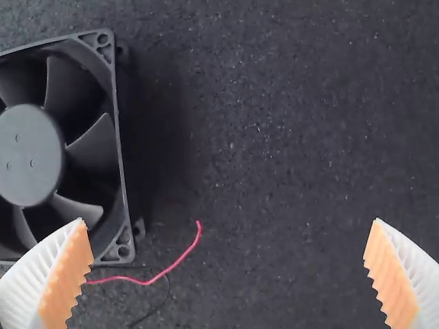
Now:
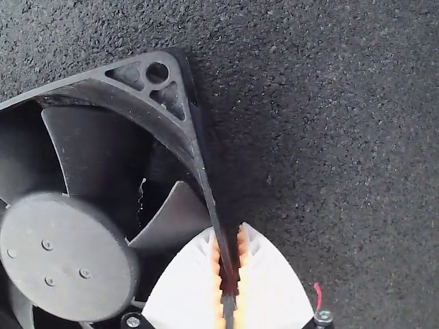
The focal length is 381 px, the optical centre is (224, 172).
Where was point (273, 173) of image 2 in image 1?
[195, 131]
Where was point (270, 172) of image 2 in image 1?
[193, 131]
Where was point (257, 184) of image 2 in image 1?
[184, 139]
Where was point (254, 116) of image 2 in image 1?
[181, 94]
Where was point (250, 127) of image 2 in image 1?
[178, 100]
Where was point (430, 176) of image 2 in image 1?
[322, 135]
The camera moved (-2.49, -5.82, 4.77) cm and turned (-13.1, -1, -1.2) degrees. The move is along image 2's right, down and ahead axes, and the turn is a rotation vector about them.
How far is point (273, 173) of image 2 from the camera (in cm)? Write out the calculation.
Match in image 1: (195, 131)
Lens distortion: small
Without the rotation = (195, 131) rotated by (13.1, 1, 1.2) degrees = (202, 39)
Disparity in y = 39 - 173 = -134 px
Pixels from centre = 39 - 172 = -133 px
Depth = (focal length * move down - pixels from centre * move ahead) / disparity = (381 * (-5.82) - (-133) * 4.77) / (-134) = (-2217.42 - (-634.41)) / (-134) = -1583.01 / (-134) = 11.8 cm
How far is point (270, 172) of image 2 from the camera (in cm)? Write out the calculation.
Match in image 1: (193, 131)
Lens distortion: small
Without the rotation = (193, 131) rotated by (13.1, 1, 1.2) degrees = (200, 39)
Disparity in y = 39 - 172 = -133 px
Pixels from centre = 39 - 172 = -133 px
Depth = (focal length * move down - pixels from centre * move ahead) / disparity = (381 * (-5.82) - (-133) * 4.77) / (-133) = (-2217.42 - (-634.41)) / (-133) = -1583.01 / (-133) = 11.9 cm
